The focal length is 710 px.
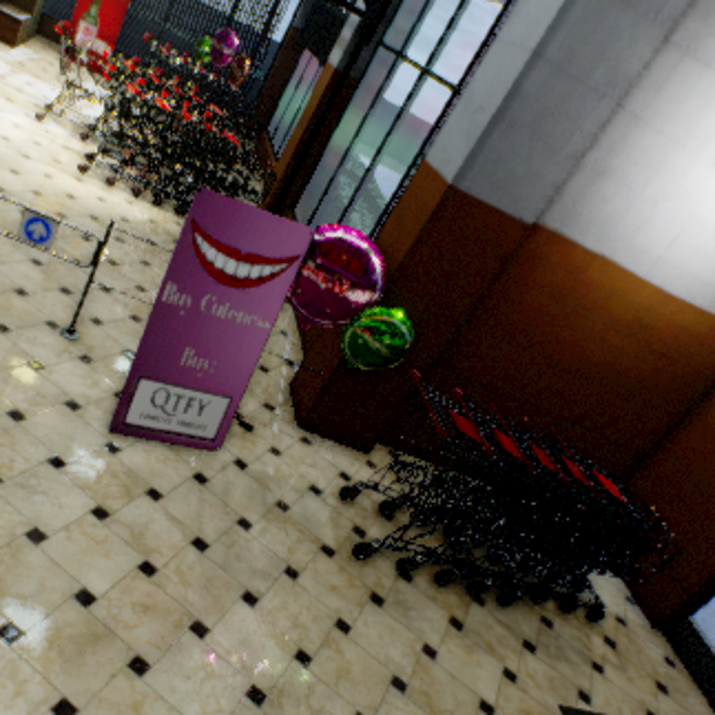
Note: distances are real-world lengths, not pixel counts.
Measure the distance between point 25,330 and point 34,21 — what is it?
32.4 feet

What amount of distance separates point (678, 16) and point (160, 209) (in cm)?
572

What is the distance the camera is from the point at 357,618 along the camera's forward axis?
4313 mm

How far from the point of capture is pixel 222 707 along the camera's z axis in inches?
128

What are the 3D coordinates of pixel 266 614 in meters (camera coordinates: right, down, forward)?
(-0.53, 1.47, 3.92)

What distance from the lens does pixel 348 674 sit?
12.8ft

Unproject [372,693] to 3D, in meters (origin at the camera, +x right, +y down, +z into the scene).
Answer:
(0.07, 1.88, 3.87)

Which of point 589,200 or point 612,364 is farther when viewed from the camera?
point 612,364

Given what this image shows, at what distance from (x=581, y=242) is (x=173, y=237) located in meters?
4.40

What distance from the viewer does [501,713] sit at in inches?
170

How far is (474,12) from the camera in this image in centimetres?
7648

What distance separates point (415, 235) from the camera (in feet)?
17.3

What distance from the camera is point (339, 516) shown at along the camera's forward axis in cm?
513

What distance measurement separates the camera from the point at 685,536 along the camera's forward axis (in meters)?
6.39

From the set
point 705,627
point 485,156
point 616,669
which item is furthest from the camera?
point 705,627

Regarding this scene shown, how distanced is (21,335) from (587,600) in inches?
196

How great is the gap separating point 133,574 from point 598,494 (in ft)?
9.87

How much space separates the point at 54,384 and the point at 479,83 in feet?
11.9

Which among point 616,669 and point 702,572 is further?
point 702,572

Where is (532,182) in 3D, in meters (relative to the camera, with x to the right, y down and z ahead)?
(1.14, -1.17, 5.23)

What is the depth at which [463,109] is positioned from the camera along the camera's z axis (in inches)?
212

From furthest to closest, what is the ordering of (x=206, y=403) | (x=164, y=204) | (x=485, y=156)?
(x=164, y=204), (x=485, y=156), (x=206, y=403)

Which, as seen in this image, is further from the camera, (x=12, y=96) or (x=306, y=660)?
(x=12, y=96)
